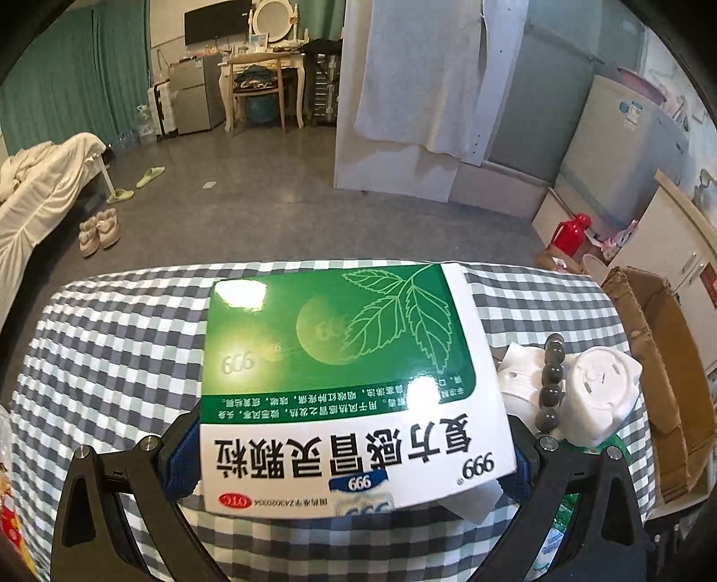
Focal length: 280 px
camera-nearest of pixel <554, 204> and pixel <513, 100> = Pixel <513, 100>.
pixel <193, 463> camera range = 67 millimetres.
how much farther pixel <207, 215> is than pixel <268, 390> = 1099 millimetres.
